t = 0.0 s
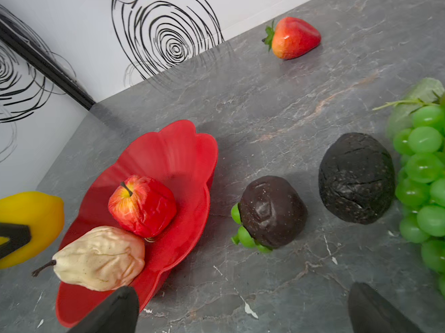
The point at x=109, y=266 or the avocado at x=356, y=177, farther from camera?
point at x=109, y=266

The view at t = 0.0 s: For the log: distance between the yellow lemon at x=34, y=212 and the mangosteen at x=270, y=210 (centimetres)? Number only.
24

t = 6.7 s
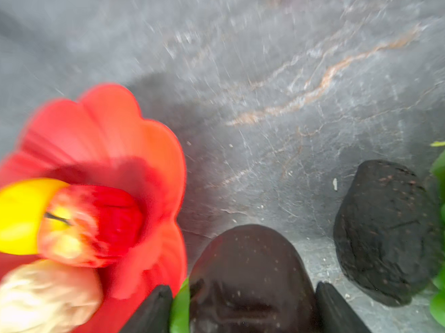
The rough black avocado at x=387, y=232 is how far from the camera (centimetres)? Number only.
11

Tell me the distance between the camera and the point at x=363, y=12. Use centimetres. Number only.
19

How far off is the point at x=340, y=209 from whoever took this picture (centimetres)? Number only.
14

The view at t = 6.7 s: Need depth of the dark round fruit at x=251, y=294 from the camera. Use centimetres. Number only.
8

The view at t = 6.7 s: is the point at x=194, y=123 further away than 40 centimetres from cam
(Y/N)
N

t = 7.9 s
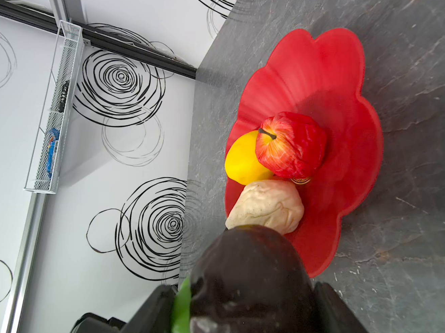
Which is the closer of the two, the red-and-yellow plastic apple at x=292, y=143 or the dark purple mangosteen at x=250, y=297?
dark purple mangosteen

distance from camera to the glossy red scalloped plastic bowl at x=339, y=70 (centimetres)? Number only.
21

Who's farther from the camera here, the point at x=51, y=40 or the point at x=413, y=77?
point at x=51, y=40

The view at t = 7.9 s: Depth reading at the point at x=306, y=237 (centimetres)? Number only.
22

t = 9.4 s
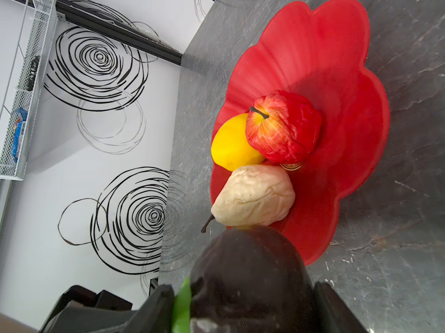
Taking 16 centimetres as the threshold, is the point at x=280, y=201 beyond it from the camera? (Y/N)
Y

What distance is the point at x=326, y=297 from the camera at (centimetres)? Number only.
8

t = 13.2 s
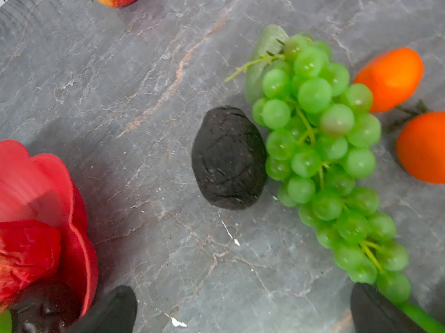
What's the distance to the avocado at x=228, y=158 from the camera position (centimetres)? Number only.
15

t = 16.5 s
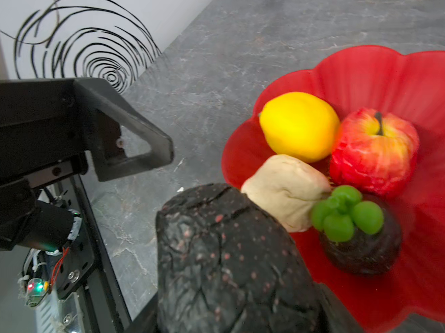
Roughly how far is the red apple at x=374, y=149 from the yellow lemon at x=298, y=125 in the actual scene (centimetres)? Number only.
7

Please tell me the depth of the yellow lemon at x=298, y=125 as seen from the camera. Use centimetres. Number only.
21

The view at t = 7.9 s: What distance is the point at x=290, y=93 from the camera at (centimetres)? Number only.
30

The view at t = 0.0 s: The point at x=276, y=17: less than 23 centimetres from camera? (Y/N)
N

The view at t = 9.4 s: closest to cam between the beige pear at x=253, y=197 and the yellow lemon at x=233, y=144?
beige pear

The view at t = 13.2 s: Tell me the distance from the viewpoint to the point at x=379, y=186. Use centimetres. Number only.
16

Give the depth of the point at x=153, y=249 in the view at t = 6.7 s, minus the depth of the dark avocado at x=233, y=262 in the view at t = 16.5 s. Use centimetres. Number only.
16

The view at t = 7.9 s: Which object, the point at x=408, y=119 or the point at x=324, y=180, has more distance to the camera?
point at x=324, y=180

